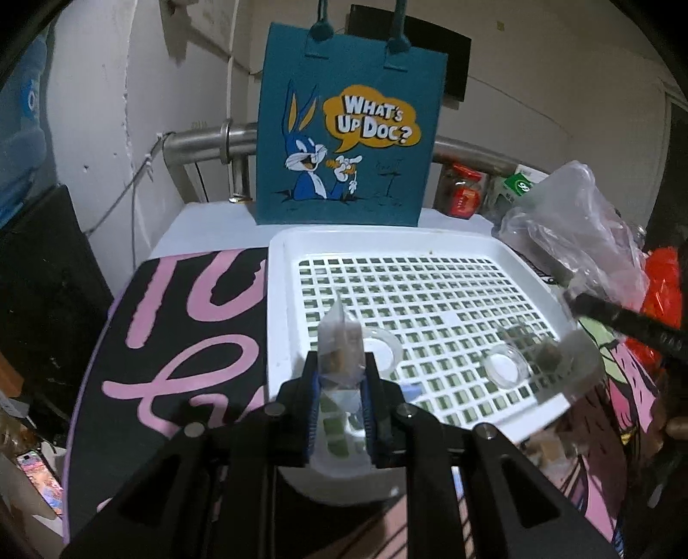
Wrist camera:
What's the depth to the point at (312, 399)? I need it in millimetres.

86 millimetres

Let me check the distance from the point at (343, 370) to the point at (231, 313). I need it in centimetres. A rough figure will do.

17 centimetres

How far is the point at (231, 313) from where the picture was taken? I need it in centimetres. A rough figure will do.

22 centimetres

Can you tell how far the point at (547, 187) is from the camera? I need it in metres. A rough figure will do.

0.32 metres

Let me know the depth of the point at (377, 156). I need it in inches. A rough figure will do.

14 inches

